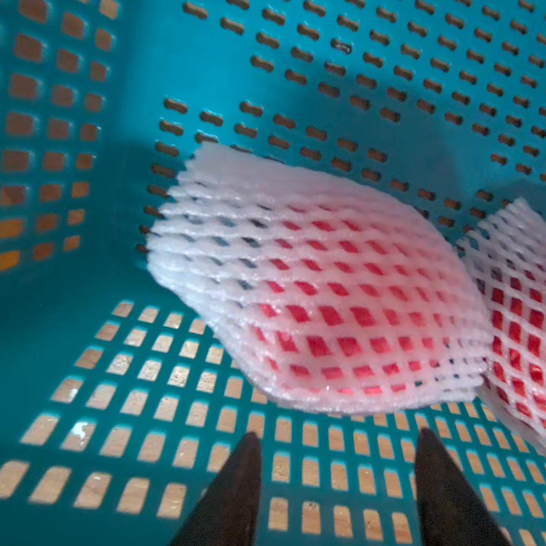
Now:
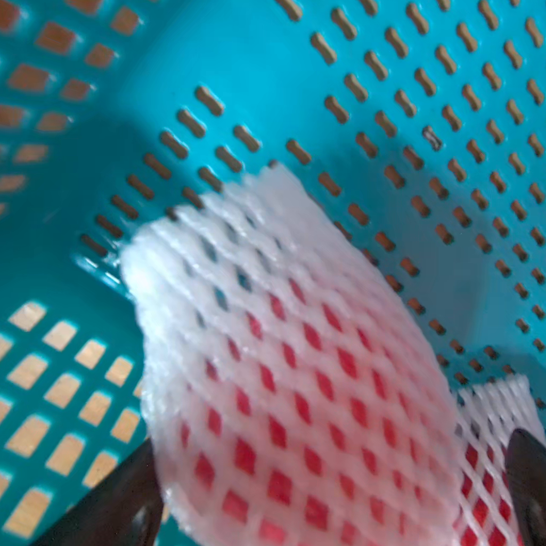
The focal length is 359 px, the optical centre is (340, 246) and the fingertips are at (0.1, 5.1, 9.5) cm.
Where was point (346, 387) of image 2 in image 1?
[357, 260]
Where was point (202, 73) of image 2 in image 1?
[162, 88]
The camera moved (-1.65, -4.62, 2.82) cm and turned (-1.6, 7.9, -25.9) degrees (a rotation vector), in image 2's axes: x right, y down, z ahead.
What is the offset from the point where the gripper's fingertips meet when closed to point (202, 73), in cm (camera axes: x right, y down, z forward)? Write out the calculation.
Match in image 1: (162, 88)
Lens distortion: small
Corrected for the turn = (162, 88) rotated by (1.6, -7.9, 25.9) degrees = (194, -14)
Shift in y = -14 − 73 = -87 px
Pixels from centre = -14 − 246 = -260 px
Depth = (focal length × move down − pixels from centre × move ahead) ÷ shift = (359 × (-4.62) − (-260) × 2.82) ÷ (-87) = (-1658.58 − (-733.2)) ÷ (-87) = -925.38 ÷ (-87) = 10.6 cm
Right of the camera ≈ -4.1 cm
Down from the camera ≈ -4.8 cm
From the fingertips = (right, down, depth) − fingertips = (-4.1, -4.8, 10.6) − (0.1, 5.1, 9.5) = (-4.2, -9.9, 1.1) cm
Between the fingers? no
